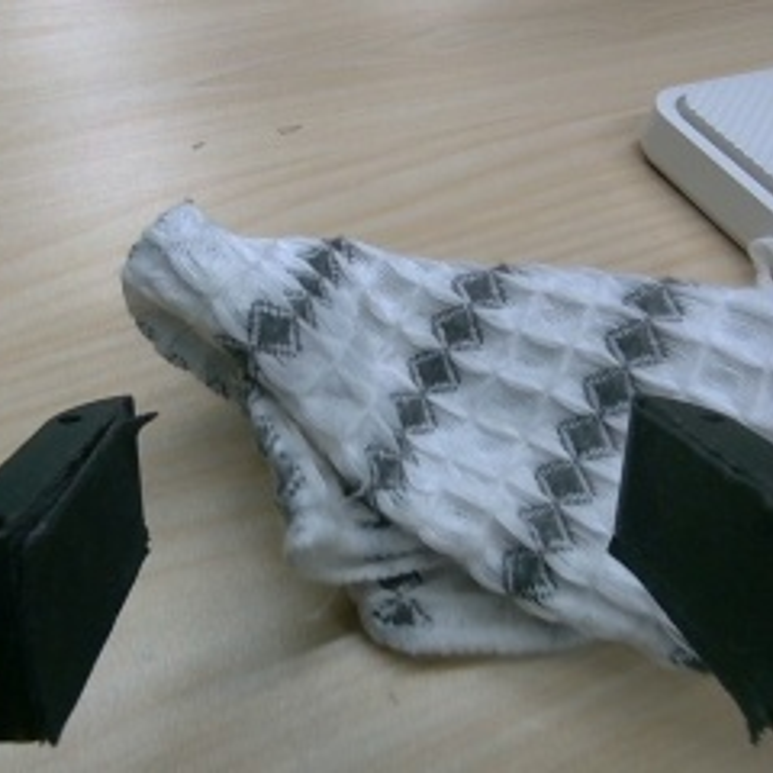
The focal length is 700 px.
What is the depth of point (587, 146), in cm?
25.0
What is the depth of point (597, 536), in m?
0.13
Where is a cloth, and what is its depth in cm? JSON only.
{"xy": [436, 378], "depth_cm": 14.9}
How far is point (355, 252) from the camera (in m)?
0.15
